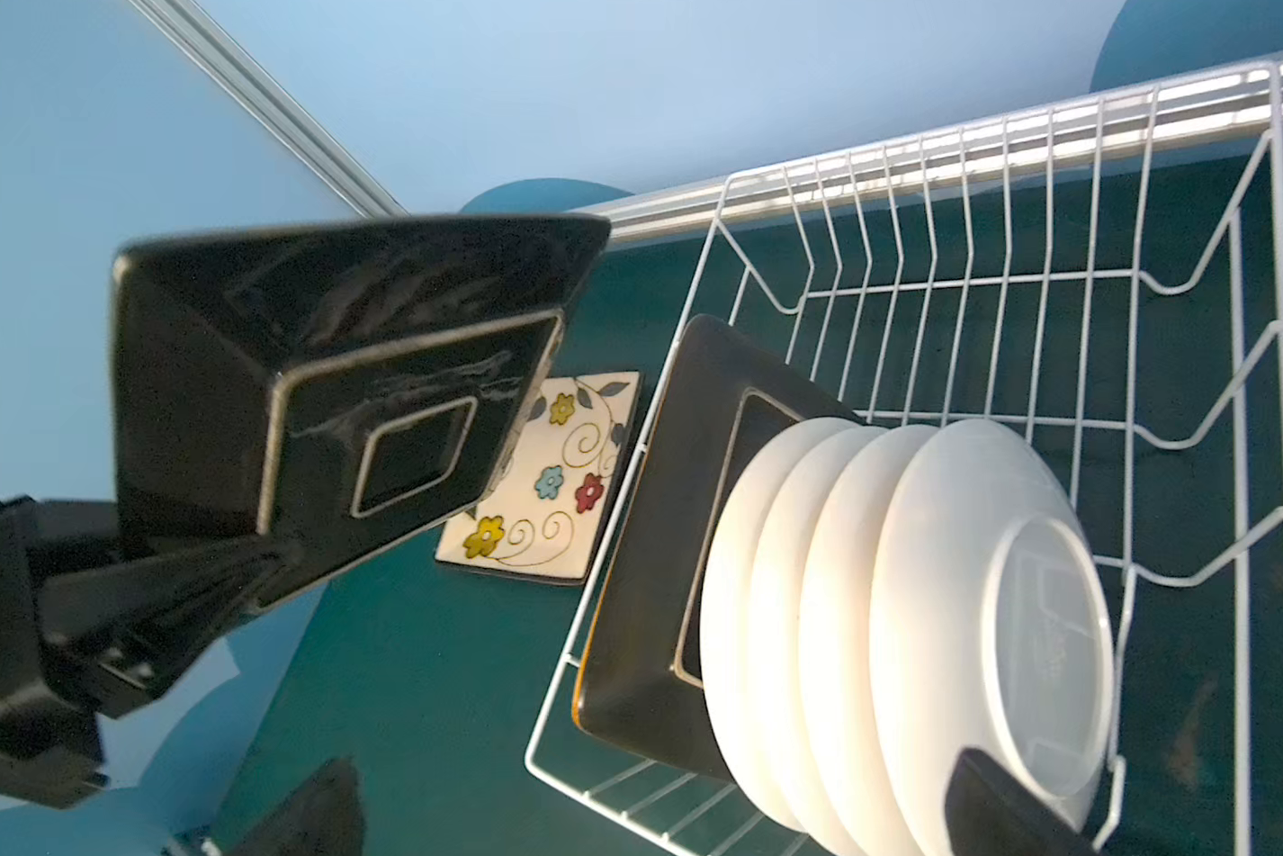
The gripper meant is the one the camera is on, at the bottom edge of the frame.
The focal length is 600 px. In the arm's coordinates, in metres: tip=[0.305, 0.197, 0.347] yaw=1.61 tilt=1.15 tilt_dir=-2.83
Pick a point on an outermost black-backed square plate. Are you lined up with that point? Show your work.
Outermost black-backed square plate: at (740, 396)
Spot straight below the gripper: (891, 841)
Gap right in the image ≈ -0.021 m
Gap up in the image ≈ 0.180 m
Image right, in the arm's axes = (cos(yaw), sin(yaw)) = (cos(1.61), sin(1.61)) = (-0.039, 0.999)
Image up, in the arm's axes = (-sin(yaw), cos(yaw)) = (-0.999, -0.039)
Move = gap right × image right + gap up × image up = -0.021 × (-0.039, 0.999) + 0.180 × (-0.999, -0.039) = (-0.179, -0.028) m
New position = tip + move = (0.305, 0.197) + (-0.179, -0.028) = (0.126, 0.169) m
Length of the move = √((-0.179)² + (-0.028)²) = 0.181 m
Lined up (within 0.02 m)? 0.181 ≥ 0.02, so no
